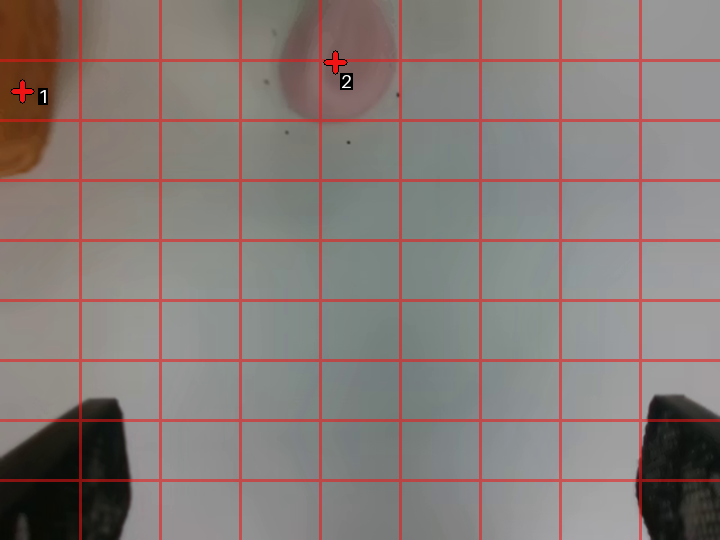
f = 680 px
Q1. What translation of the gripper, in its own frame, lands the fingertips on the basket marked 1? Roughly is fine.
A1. Left: 6 in, then up: 1 in, then forward: 10 in.

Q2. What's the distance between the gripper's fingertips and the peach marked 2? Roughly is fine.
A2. ~11 in.

